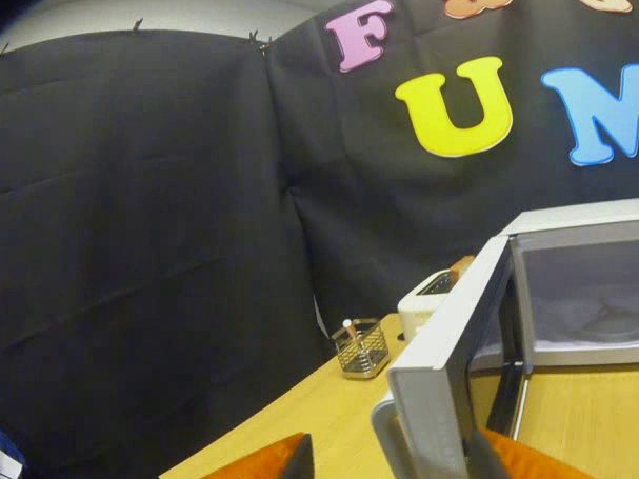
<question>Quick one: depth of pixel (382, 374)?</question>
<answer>I'd estimate 588 mm.</answer>
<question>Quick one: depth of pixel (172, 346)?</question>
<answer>I'd estimate 809 mm.</answer>
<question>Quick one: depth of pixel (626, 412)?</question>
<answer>I'd estimate 228 mm.</answer>
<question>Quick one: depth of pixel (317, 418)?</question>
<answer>I'd estimate 516 mm.</answer>
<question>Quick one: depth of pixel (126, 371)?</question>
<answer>I'd estimate 715 mm.</answer>
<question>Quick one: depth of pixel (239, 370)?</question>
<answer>I'd estimate 903 mm.</answer>
